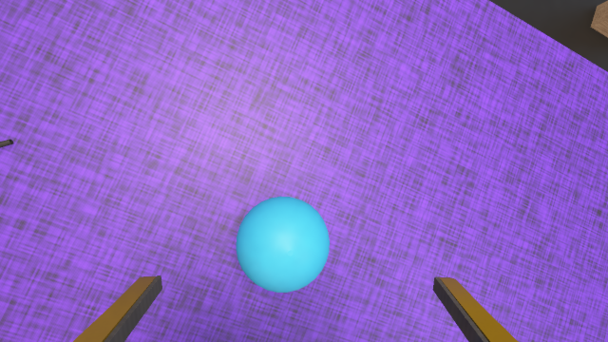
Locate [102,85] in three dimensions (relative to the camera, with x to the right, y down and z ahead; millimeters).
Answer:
(-153, -65, 227)

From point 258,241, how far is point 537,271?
11.40 inches

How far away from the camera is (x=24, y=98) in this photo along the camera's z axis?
217 millimetres

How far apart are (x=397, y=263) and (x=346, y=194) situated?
0.259ft

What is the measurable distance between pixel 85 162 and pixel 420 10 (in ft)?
1.036

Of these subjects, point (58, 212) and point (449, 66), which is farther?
point (449, 66)

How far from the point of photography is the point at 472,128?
29.1cm

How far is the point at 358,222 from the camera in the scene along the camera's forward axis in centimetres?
26.3

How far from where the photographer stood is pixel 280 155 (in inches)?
9.93

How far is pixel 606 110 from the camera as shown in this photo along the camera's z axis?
0.325 meters

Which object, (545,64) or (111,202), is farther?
(545,64)

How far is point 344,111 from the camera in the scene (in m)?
0.265

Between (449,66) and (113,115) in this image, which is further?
(449,66)

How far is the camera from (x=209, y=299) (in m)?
0.236

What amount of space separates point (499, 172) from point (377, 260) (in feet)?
0.498

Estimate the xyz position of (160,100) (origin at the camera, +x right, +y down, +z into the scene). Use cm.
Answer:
(-11.3, -5.6, 23.5)

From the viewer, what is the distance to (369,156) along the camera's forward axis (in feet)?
0.879
